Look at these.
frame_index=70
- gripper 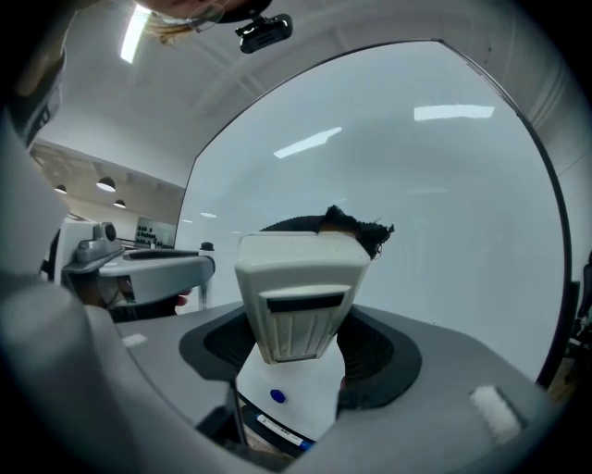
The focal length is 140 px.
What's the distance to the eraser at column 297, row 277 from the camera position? It's 6.2 cm away.
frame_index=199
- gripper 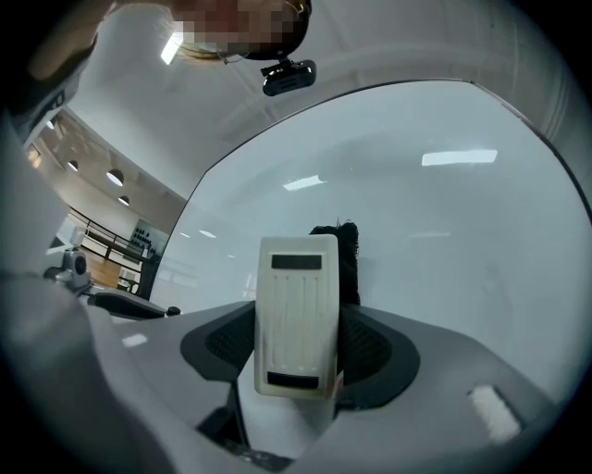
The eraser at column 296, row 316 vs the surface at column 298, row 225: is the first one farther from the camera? No
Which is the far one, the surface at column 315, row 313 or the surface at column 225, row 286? I'd go with the surface at column 225, row 286.
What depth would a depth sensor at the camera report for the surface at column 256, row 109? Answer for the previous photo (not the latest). About 38.6 cm.
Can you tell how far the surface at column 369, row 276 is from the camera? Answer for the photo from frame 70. About 13.7 cm.
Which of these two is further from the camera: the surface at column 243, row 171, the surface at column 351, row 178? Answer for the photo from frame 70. The surface at column 243, row 171 is farther.
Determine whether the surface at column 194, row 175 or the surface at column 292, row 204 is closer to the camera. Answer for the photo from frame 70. Pretty sure it's the surface at column 292, row 204.
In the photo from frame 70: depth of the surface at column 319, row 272 The surface at column 319, row 272 sits about 6.0 cm away.
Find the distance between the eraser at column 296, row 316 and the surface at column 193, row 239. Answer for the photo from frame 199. Somewhere around 39.9 cm.
